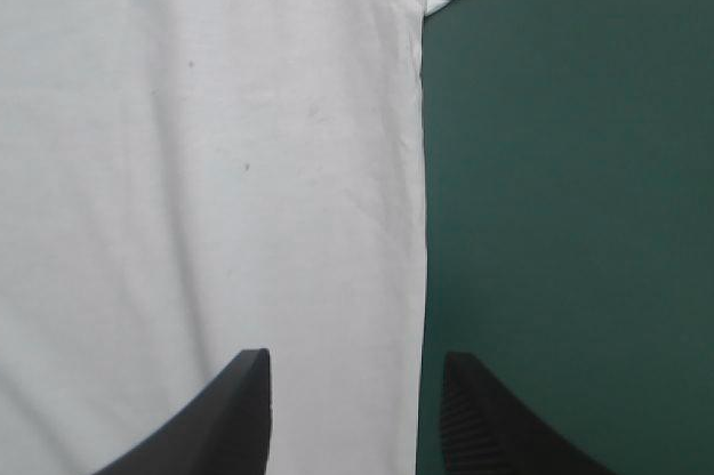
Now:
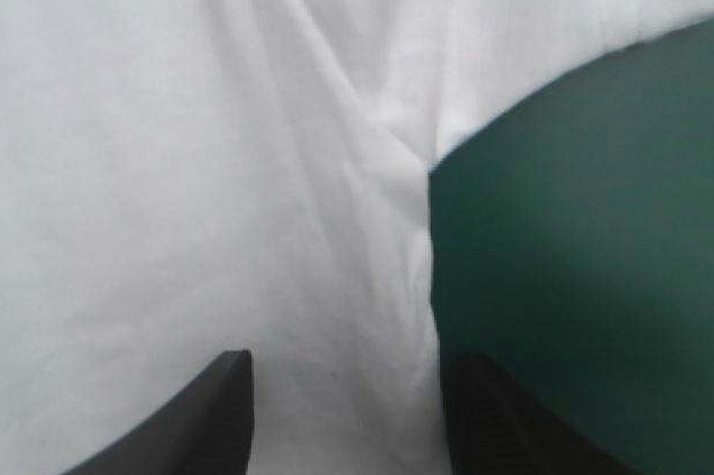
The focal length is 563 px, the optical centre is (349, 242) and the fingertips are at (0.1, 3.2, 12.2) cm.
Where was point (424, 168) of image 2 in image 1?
[420, 11]
